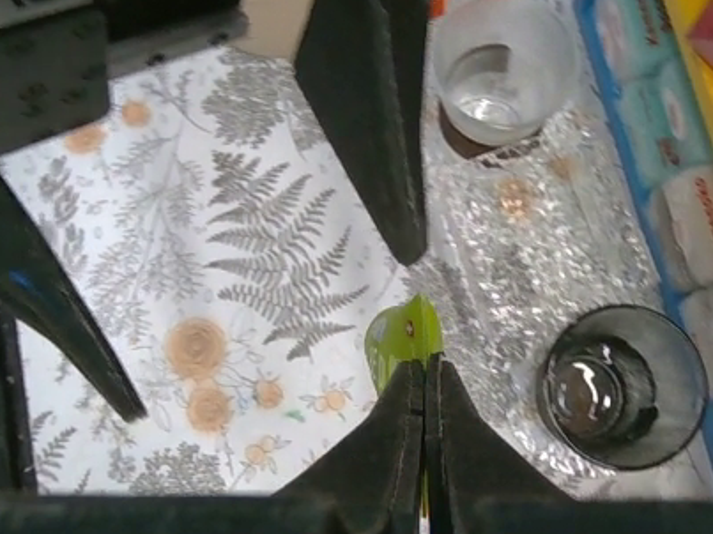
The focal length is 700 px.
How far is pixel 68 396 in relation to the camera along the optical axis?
47.2 cm

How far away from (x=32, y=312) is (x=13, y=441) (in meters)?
0.368

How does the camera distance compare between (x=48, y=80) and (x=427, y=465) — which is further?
(x=48, y=80)

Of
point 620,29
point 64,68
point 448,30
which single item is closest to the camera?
point 64,68

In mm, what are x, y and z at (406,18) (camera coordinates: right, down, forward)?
(13, -62, 175)

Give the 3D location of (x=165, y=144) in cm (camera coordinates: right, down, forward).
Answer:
(-13.2, -8.6, 50.5)

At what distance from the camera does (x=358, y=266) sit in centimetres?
47.2

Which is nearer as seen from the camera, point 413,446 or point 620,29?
point 413,446

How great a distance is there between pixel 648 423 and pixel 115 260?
35.7 cm

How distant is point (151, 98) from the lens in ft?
1.688

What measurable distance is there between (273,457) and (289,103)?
243 mm

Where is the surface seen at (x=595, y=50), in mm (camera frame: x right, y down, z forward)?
(168, -153, 477)

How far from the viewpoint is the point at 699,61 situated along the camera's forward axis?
33.1 cm

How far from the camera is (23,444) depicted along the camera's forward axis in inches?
18.57

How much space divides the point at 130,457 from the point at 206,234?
0.153 metres

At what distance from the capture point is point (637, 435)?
14.38 inches

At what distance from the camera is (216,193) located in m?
0.493

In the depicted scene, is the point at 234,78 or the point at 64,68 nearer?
the point at 64,68

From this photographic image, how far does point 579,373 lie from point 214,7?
0.307m

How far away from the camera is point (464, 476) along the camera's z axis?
8.3 centimetres

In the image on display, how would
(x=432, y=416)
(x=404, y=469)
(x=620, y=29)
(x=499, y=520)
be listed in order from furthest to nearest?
1. (x=620, y=29)
2. (x=432, y=416)
3. (x=404, y=469)
4. (x=499, y=520)

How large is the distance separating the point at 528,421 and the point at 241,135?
278 mm

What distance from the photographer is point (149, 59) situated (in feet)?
0.642
